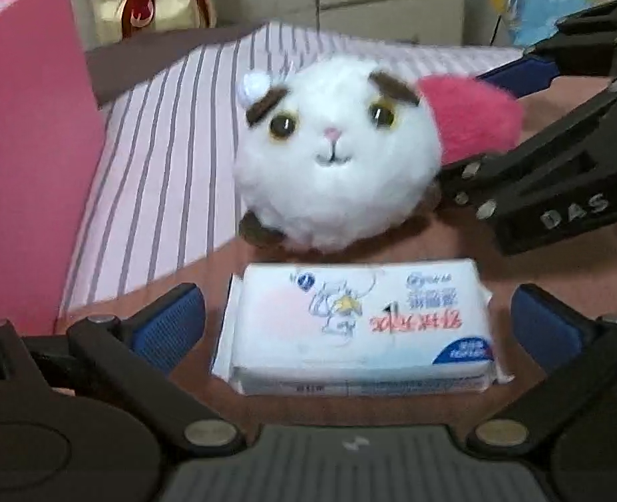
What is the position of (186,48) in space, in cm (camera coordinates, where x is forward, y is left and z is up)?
(38.6, 10.6, 16.7)

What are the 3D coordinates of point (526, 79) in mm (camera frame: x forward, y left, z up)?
(214, -106, 81)

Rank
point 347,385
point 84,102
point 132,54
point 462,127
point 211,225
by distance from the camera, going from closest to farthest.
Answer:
point 347,385 → point 462,127 → point 211,225 → point 84,102 → point 132,54

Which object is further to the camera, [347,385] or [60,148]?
[60,148]

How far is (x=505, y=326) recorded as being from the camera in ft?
0.536

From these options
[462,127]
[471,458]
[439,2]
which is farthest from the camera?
[439,2]

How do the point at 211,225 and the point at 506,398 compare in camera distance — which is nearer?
the point at 506,398

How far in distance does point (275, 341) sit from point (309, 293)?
21mm

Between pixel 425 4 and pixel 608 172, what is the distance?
982 millimetres

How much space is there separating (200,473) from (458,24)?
1.138m

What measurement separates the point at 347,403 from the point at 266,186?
0.074m

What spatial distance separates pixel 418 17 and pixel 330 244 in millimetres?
960

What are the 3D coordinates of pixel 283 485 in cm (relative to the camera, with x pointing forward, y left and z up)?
(5.3, 0.3, -2.7)

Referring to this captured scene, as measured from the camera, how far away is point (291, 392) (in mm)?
150

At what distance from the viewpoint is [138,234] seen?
21.6cm

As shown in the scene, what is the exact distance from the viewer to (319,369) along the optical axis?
0.461ft

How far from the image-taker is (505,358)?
0.506 ft

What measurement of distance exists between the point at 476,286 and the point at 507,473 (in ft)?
0.345

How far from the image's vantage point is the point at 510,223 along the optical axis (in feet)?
0.469

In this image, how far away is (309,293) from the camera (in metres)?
0.158

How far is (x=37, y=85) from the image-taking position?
7.10 inches

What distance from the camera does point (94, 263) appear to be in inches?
8.01

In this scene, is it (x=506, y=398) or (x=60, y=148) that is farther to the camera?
(x=60, y=148)
